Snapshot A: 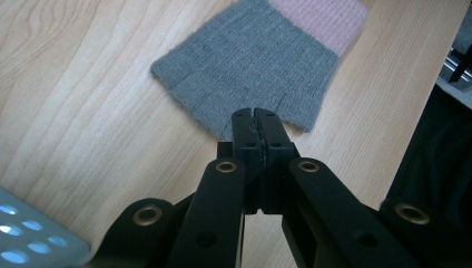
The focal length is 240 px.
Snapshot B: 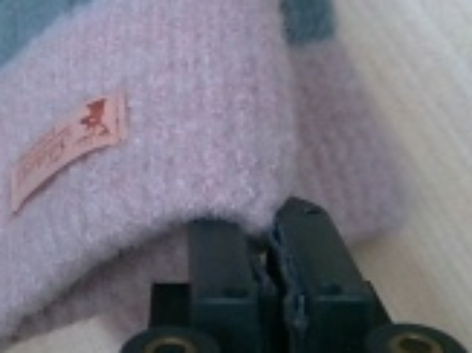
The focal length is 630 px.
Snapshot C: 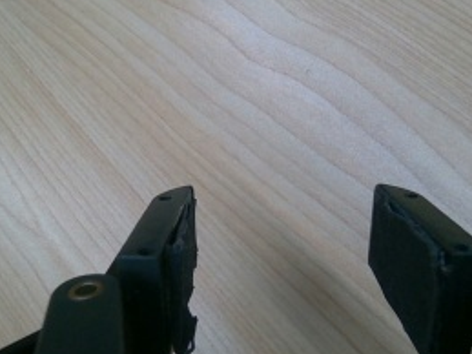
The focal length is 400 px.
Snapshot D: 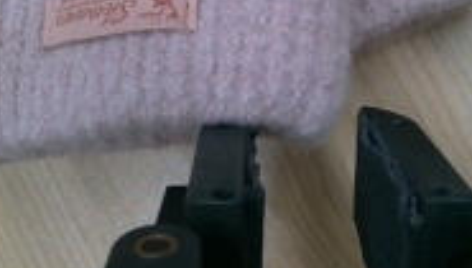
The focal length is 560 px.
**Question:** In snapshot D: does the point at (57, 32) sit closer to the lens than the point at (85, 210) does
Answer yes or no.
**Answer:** yes

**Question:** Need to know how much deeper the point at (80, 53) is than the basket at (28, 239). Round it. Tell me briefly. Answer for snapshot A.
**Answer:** 6 cm.

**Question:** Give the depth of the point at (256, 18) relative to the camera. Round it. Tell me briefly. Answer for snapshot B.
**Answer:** 12 cm, roughly.

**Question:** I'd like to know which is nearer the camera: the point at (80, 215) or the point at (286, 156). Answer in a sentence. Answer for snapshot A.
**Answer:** The point at (286, 156) is in front.

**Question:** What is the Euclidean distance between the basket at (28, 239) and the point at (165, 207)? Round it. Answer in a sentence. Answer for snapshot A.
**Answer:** I get 9 cm.

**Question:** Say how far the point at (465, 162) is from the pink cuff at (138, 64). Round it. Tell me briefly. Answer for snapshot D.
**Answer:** About 7 cm apart.

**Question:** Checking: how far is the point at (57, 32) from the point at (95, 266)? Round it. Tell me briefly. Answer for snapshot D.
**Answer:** Around 6 cm.

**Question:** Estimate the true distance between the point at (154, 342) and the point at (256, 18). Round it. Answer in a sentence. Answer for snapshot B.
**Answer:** That's roughly 7 cm.

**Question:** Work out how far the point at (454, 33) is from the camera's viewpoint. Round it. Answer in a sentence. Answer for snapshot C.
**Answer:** The point at (454, 33) sits about 16 cm away.

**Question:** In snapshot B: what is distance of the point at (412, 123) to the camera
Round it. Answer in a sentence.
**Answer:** It's 17 cm away.

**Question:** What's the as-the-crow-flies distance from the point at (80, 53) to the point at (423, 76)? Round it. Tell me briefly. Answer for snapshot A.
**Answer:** Best guess: 27 cm.

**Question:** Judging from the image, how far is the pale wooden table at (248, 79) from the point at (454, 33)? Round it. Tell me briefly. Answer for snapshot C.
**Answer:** Looks like 8 cm.

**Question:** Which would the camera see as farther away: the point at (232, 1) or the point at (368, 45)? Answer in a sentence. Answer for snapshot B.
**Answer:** My answer is the point at (368, 45).

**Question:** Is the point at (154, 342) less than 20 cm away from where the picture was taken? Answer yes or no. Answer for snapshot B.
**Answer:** yes

